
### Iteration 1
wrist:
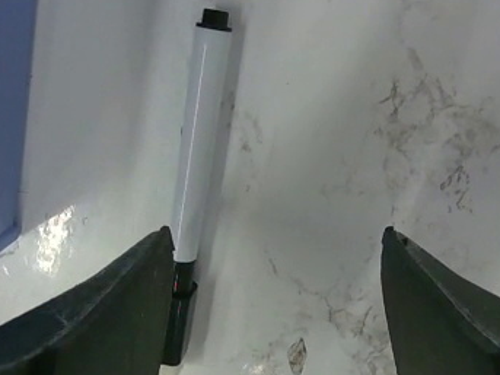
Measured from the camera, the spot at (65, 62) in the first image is 166 mm away.

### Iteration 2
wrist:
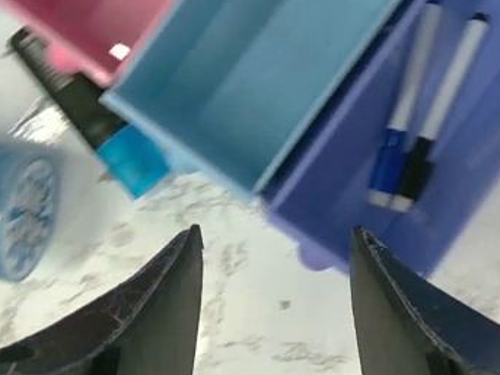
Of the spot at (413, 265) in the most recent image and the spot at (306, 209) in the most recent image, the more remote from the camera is the spot at (306, 209) in the most recent image.
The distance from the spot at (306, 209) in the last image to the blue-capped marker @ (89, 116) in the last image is 122 mm.
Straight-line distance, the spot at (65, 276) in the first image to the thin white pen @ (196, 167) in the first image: 60 mm.
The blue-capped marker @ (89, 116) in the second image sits 294 mm from the camera.
